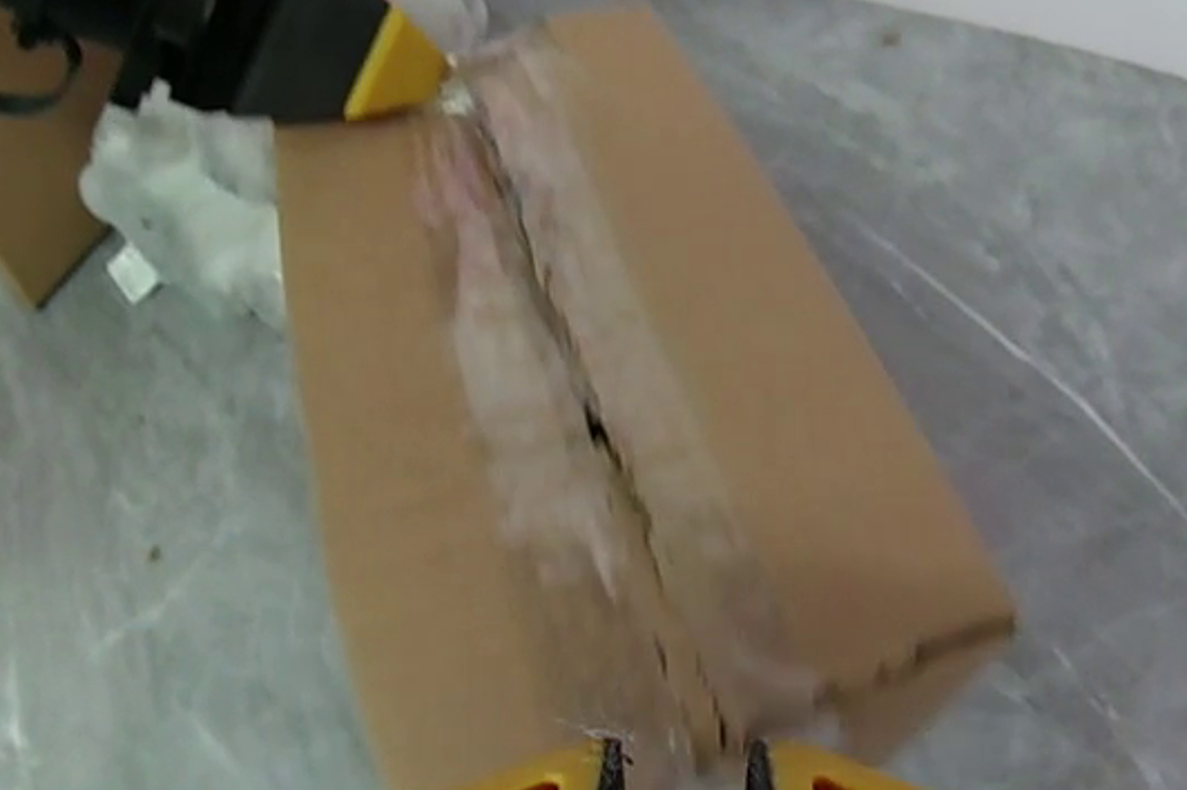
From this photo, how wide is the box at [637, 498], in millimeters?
135 mm

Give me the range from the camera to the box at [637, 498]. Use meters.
0.203 m

